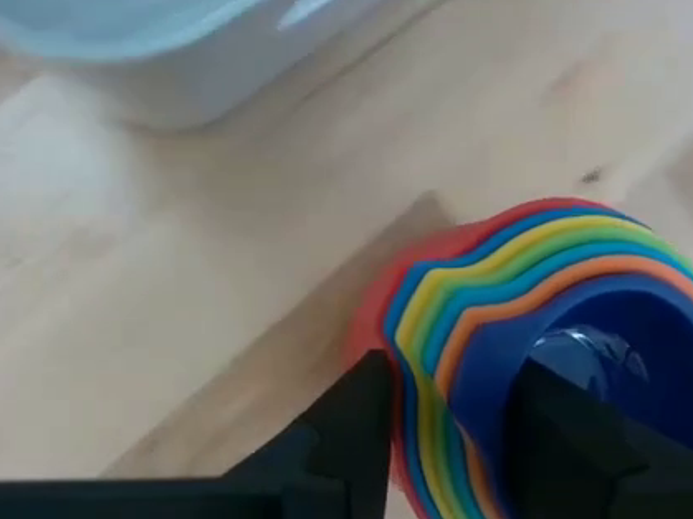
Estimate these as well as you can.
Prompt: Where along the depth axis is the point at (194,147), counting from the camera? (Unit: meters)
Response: Roughly 0.15 m.

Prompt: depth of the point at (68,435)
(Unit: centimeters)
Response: Roughly 14 cm.

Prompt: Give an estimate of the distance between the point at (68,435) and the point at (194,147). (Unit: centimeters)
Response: Roughly 8 cm.

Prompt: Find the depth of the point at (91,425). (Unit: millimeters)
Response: Roughly 143 mm.

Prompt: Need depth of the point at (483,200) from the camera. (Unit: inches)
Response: Roughly 7 in.

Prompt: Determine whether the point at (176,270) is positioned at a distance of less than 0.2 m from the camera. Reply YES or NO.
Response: YES.

